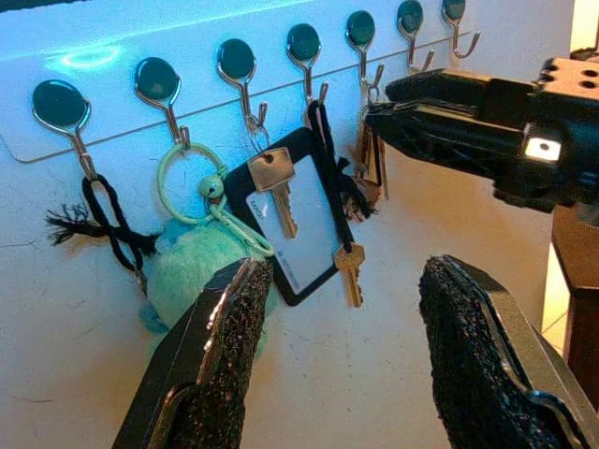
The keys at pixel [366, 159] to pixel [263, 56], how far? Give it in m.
0.097 m.

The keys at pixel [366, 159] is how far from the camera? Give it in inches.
10.3 in.

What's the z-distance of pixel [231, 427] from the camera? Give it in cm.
7.8 cm.

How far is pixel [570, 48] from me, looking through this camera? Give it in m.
0.351 m.

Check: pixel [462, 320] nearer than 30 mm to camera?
No.

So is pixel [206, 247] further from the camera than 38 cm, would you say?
No.

